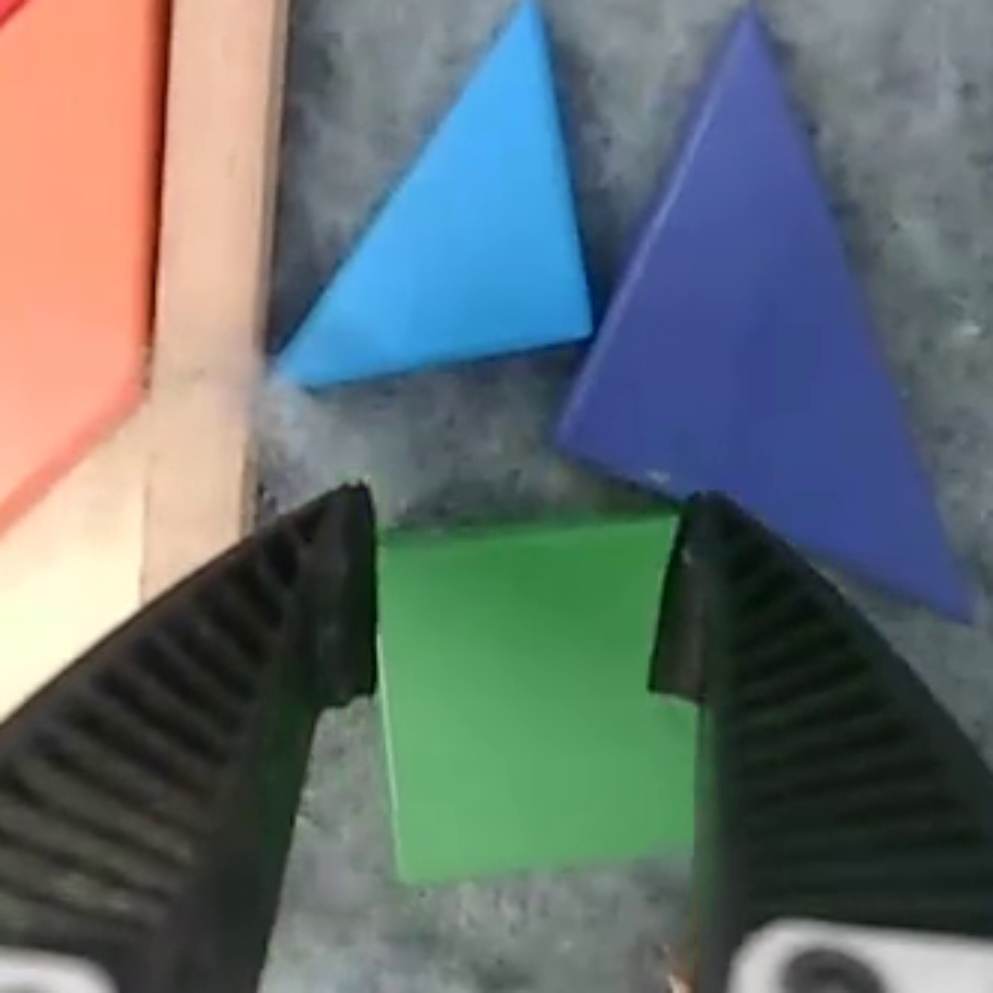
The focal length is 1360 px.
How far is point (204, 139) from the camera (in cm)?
13.1
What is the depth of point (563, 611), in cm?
13.7
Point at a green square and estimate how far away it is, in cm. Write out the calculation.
Pixel: (533, 698)
Endpoints: (522, 524), (549, 867)
Span in pixels = √((549 − 522)² + (867 − 524)²) = 344 px
Physical span ≈ 3.5 cm
Depth = focal length × physical span ÷ span in pixels = 1360 × 3.5 ÷ 344 = 13.8 cm
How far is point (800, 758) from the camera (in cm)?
9.2
